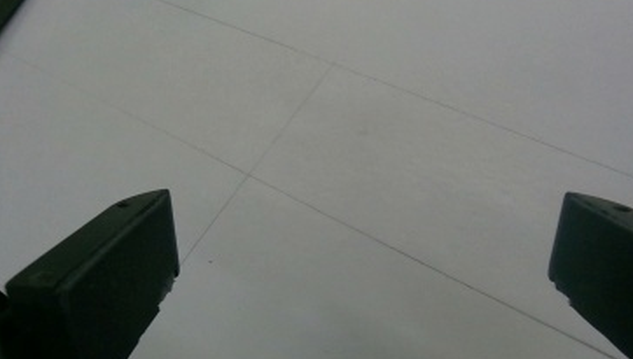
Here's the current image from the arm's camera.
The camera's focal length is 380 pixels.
How far would I have to move to get from the spot at <114, 163> to the spot at <6, 207> in a straight line (centimetres)? A rough figure will do.
=> 6 centimetres
i need the depth for the spot at <156, 112>
(in centimetres) A rough figure will do.
=> 23 centimetres
i need the depth for the spot at <242, 190>
(in centimetres) A rough figure will do.
=> 20 centimetres
Depth of the spot at <264, 216> from the viewer (centimetres)? A rough figure will do.
=> 19 centimetres
Where along the depth axis is the spot at <114, 163>, counting from the camera (centimetres)? A rough figure will do.
=> 22 centimetres
Tell me the distance from the camera to the spot at <278, 135>. (in centimetres) A rough figure will do.
=> 22 centimetres
Is the separation between the spot at <350, 282> and the camera under 10 centimetres? (Y/N)
=> N
What's the depth of the spot at <6, 207> in this frame (centimetres)? A rough figure will do.
=> 21 centimetres
